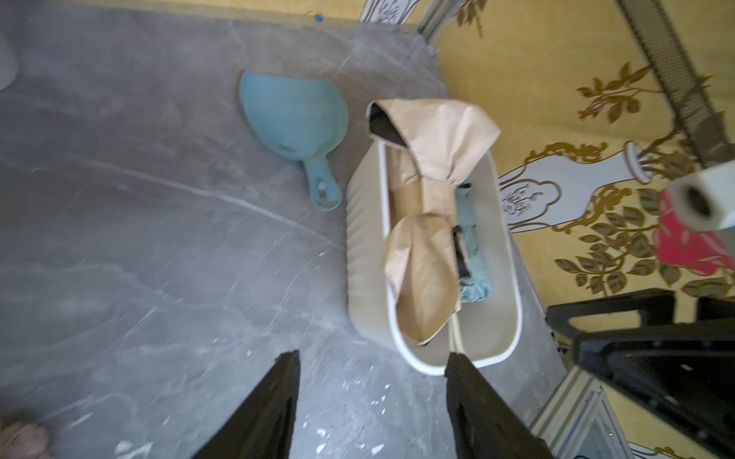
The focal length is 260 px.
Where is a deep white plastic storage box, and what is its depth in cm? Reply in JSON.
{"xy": [491, 318], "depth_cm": 28.7}
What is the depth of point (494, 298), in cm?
29.5
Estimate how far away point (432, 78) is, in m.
0.526
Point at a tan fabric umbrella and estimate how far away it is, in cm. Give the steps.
Location: (440, 134)
Opposite edges: (431, 99), (453, 312)
Size in the image = √((453 − 431)² + (312 − 99)²) = 214 px
Physical size ≈ 17.6 cm
Depth = focal length × physical size ÷ size in the image = 260 × 17.6 ÷ 214 = 21.4 cm
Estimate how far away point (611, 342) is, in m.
0.127
